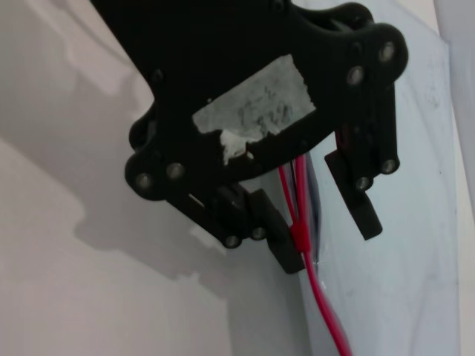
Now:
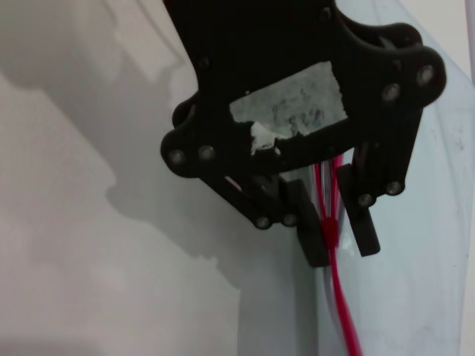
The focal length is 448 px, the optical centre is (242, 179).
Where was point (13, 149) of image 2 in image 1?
out of view
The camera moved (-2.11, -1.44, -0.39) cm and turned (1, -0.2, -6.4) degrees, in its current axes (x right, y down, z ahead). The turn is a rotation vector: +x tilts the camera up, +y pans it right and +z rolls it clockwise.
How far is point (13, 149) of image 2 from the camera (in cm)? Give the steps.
Same point in image 1: out of view, so can't triangulate
Depth ≈ 17.9 cm
